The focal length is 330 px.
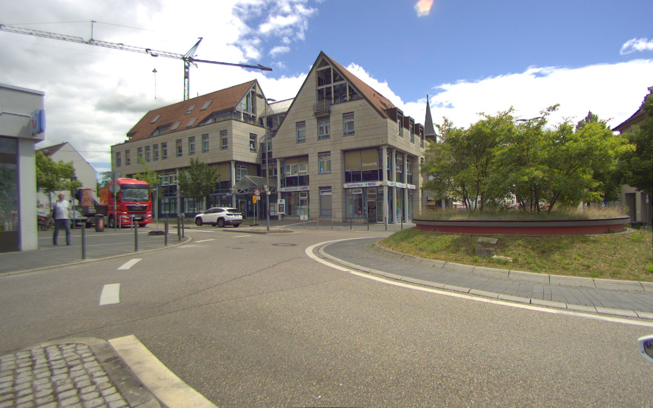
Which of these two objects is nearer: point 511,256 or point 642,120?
point 511,256

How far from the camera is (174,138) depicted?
139 ft

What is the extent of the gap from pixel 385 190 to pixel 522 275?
2342cm

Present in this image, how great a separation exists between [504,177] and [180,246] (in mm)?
10652

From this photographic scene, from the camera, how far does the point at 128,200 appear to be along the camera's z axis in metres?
26.2

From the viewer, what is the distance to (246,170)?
40004 millimetres

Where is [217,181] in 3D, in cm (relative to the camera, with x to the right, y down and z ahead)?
(-1327, -286, 3970)

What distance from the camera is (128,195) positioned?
1113 inches

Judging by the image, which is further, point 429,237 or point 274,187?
point 274,187

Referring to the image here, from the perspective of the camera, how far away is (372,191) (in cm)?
3314

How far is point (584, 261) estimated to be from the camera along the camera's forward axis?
7.70m

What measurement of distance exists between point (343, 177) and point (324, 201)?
119 inches

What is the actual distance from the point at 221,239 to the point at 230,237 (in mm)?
991

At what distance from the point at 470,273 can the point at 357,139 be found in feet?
81.8

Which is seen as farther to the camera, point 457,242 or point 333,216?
point 333,216

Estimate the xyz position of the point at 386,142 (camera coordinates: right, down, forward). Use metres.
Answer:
(5.35, -5.64, 31.01)

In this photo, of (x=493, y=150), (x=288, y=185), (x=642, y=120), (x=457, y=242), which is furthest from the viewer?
(x=288, y=185)

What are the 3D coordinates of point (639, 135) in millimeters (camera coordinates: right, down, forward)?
(23855, -5259, 25716)

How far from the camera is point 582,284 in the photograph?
6.70 metres

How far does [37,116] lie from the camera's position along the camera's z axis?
1034 centimetres

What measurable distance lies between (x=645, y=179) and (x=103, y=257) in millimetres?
35161

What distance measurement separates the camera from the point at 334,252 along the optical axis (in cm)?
1073

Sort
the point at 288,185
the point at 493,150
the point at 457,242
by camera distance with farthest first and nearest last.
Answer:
the point at 288,185 > the point at 493,150 > the point at 457,242
